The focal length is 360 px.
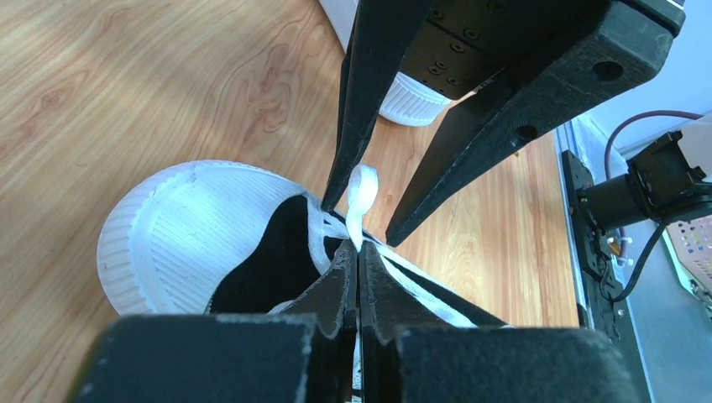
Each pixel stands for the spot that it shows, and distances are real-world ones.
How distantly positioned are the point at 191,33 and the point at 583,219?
1.562 feet

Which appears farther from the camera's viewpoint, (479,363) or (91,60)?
(91,60)

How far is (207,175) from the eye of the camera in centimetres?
14.5

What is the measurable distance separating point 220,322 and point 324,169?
0.21 m

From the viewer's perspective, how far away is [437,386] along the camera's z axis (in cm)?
3.0

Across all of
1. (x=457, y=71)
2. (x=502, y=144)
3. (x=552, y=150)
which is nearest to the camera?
(x=502, y=144)

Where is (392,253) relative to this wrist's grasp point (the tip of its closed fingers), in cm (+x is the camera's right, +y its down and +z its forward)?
(1.7, 0.7, 3.4)

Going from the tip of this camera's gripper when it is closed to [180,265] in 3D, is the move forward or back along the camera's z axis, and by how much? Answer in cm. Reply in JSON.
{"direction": "back", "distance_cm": 2.4}

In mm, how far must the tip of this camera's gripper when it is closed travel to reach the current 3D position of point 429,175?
43

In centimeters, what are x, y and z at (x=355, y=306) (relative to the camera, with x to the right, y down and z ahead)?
(-0.2, 2.4, 8.6)

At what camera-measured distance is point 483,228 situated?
0.33 metres

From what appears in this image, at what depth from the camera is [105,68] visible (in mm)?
175

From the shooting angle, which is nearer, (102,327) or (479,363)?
(479,363)

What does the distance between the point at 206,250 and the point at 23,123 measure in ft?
0.32

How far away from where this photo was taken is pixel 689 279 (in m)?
0.69

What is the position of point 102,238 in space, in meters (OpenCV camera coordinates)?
(-0.094, 0.012, 0.130)

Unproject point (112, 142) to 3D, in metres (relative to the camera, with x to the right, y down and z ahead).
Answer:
(-0.114, -0.029, 0.165)

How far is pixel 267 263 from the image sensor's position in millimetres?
147

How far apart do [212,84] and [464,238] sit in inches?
8.67

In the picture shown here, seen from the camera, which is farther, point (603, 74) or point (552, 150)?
point (552, 150)

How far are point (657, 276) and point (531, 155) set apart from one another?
0.35m

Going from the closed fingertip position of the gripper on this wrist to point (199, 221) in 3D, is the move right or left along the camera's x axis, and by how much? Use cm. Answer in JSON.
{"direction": "left", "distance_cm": 5.9}

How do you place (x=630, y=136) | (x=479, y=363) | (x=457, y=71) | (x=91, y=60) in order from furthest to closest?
1. (x=630, y=136)
2. (x=91, y=60)
3. (x=457, y=71)
4. (x=479, y=363)

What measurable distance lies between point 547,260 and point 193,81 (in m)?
0.36

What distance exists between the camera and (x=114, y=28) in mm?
186

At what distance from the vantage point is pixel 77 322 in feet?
0.44

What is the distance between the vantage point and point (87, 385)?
0.03 m
